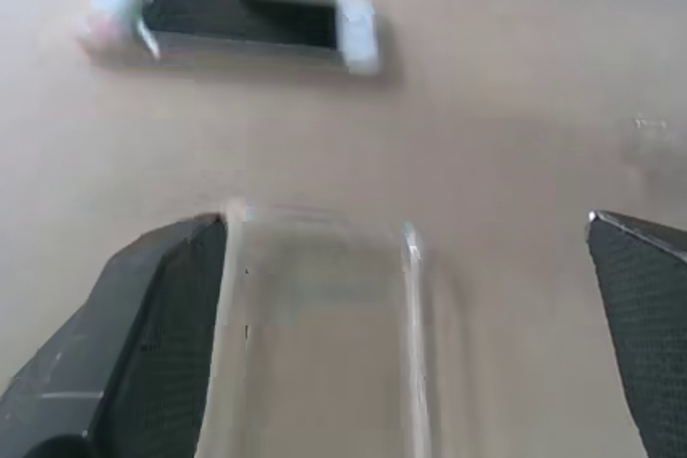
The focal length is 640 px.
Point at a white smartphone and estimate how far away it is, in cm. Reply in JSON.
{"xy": [160, 8], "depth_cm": 27.9}
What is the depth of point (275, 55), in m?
0.27
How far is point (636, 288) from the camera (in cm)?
8.8
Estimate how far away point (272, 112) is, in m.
0.24
